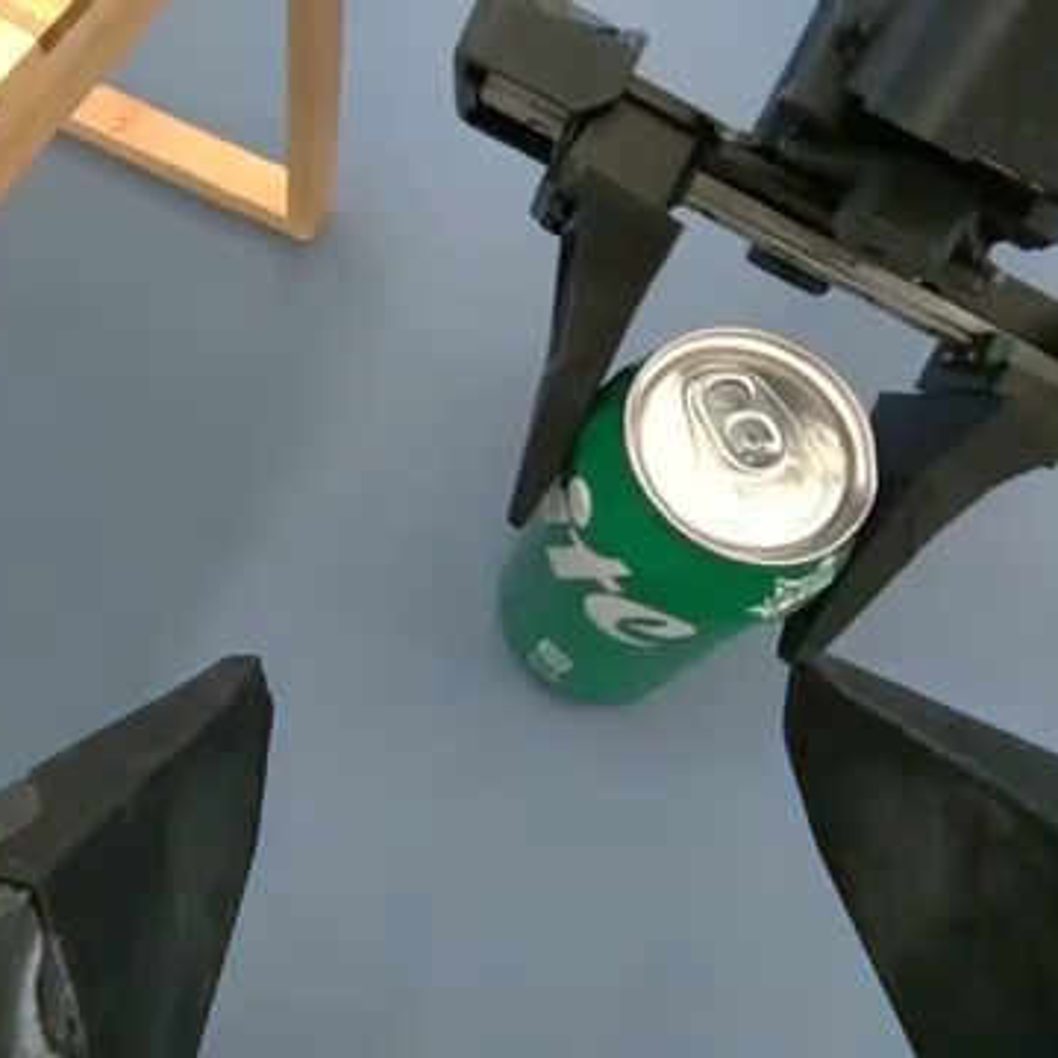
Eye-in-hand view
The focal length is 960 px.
[request] How wide is the green Sprite soda can at (683,542), so I know how far to open the claw?
(A) 4.7 inches
(B) 2.3 inches
[reply] B
